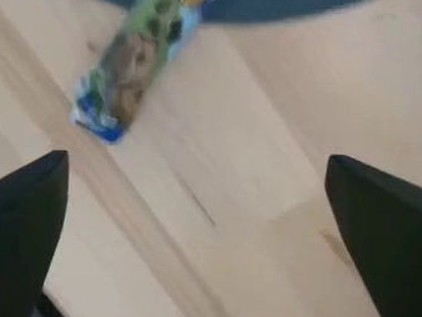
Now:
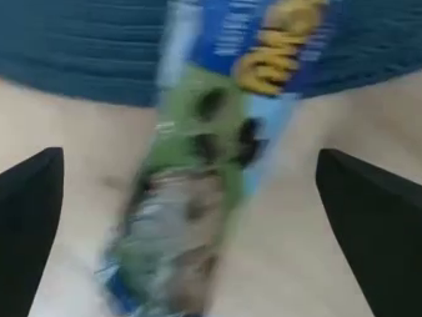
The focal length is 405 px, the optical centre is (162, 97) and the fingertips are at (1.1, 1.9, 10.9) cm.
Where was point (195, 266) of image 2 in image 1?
[132, 90]
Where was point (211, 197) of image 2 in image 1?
[150, 54]
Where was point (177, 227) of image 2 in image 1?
[130, 66]
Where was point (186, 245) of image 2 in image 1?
[132, 77]
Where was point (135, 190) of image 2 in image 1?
[111, 45]
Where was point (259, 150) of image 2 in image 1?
[177, 39]
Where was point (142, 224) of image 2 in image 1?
[112, 61]
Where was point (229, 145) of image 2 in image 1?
[165, 29]
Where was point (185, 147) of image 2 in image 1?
[144, 23]
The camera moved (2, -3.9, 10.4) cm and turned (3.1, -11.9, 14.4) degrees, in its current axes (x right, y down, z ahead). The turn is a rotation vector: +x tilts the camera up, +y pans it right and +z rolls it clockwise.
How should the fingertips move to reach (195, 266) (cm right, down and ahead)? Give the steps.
In image 1: (132, 90)
Lens distortion: small
Corrected for the turn = (132, 90) rotated by (-3.1, 11.9, -14.4) degrees = (218, 109)
Parallax in y = 109 - 266 = -157 px
Pixels from centre = 109 - 97 = 12 px
Depth = (focal length * move down - pixels from centre * move ahead) / parallax = (405 * (-3.9) - 12 * 10.4) / (-157) = (-1579.5 - 124.8) / (-157) = -1704.3 / (-157) = 10.9 cm
Right of the camera = (x - centre x) * depth / focal length = (195 - 162) * 10.9 / 405 = 0.9 cm
Down from the camera = (y - centre y) * depth / focal length = (266 - 97) * 10.9 / 405 = 4.5 cm
From the fingertips = (right, down, depth) - fingertips = (0.9, 4.5, 10.9) - (1.1, 1.9, 10.9) = (-0.2, 2.6, 0.0) cm
If I closed now, would that point be between the fingertips? no
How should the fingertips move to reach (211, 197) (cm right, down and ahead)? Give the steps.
In image 1: (150, 54)
Lens distortion: small
Corrected for the turn = (150, 54) rotated by (-3.1, 11.9, -14.4) degrees = (226, 69)
Parallax in y = 69 - 197 = -128 px
Pixels from centre = 69 - 97 = -28 px
Depth = (focal length * move down - pixels from centre * move ahead) / parallax = (405 * (-3.9) - (-28) * 10.4) / (-128) = (-1579.5 - (-291.2)) / (-128) = -1288.3 / (-128) = 10.1 cm
Right of the camera = (x - centre x) * depth / focal length = (211 - 162) * 10.1 / 405 = 1.2 cm
Down from the camera = (y - centre y) * depth / focal length = (197 - 97) * 10.1 / 405 = 2.5 cm
From the fingertips = (right, down, depth) - fingertips = (1.2, 2.5, 10.1) - (1.1, 1.9, 10.9) = (0.1, 0.6, -0.8) cm
If I closed now, would that point be between the fingertips? yes
